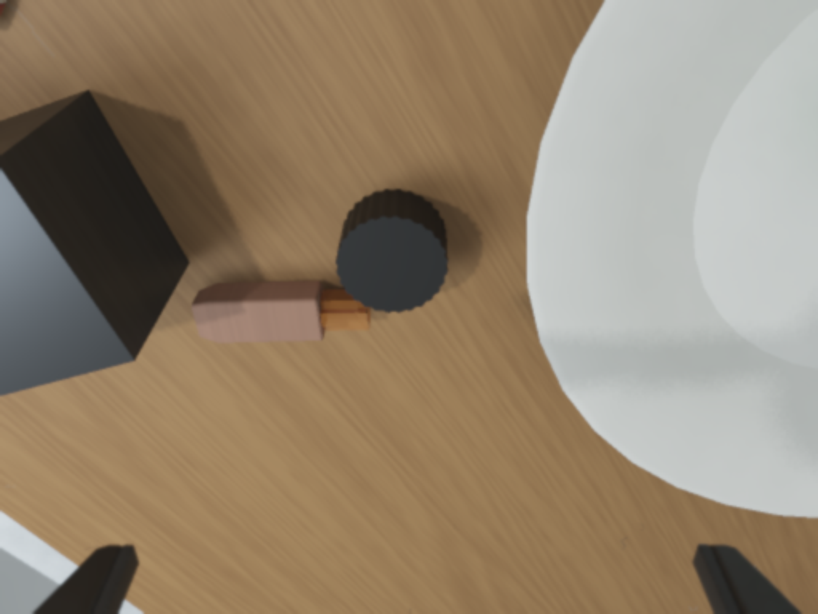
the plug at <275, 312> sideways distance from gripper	4 cm to the left
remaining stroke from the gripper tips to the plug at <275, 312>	11 cm
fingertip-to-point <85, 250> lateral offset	8 cm to the left
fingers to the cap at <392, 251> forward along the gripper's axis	10 cm
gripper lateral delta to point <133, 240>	8 cm to the left
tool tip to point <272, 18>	14 cm
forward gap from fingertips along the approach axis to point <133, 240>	10 cm
